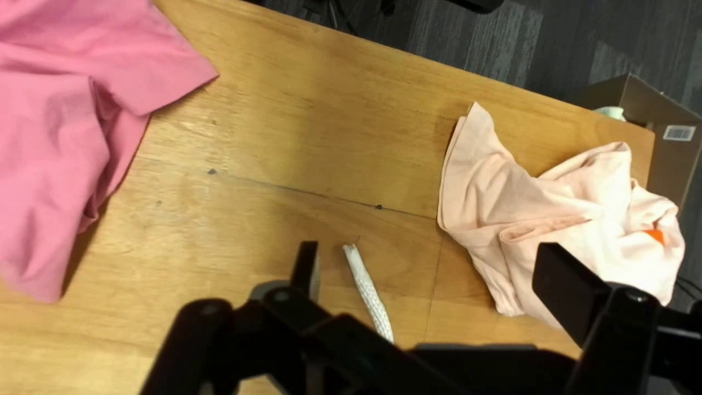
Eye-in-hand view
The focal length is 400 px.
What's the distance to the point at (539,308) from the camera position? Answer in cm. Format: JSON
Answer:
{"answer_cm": 34.8}
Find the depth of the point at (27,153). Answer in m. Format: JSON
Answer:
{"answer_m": 0.262}
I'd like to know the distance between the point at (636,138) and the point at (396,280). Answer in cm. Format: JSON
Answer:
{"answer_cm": 30.8}
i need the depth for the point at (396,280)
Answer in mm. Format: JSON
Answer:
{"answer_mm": 365}
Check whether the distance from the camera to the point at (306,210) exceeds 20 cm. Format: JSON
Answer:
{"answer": true}
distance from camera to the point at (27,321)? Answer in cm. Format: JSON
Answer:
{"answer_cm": 29.5}
